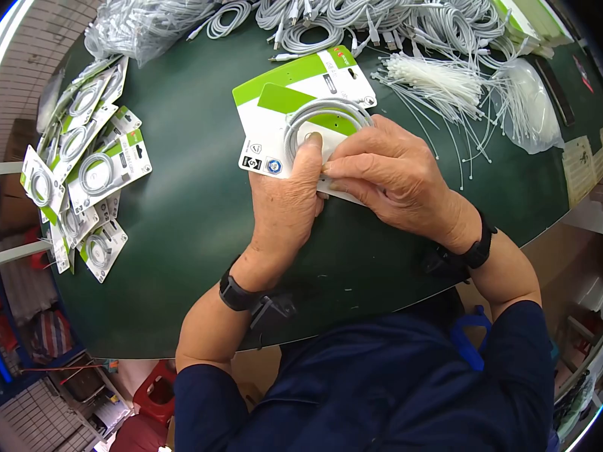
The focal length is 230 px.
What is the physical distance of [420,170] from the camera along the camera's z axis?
0.531ft

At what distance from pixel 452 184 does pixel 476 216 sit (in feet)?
0.28

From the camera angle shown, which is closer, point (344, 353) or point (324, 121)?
point (324, 121)

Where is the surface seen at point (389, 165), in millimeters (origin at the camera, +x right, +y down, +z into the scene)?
(69, -48, 170)

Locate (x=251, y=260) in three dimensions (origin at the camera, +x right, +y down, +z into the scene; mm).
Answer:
(-50, 34, 229)

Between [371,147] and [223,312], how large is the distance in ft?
0.78

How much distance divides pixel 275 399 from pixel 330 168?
23.7 cm

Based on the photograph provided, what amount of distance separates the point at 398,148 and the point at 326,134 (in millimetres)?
80

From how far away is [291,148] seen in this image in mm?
210

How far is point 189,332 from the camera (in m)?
0.27

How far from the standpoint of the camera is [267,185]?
21.0 centimetres

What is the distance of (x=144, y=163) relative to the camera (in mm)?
334

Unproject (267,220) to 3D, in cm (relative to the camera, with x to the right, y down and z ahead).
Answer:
(-3.1, -0.5, 21.4)

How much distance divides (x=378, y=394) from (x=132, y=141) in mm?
519

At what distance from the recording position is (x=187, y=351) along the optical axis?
26.9 cm

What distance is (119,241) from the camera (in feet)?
1.20

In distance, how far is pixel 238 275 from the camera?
0.778 feet

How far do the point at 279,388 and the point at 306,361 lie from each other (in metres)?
0.05

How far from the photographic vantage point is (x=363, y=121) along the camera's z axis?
19.3 cm
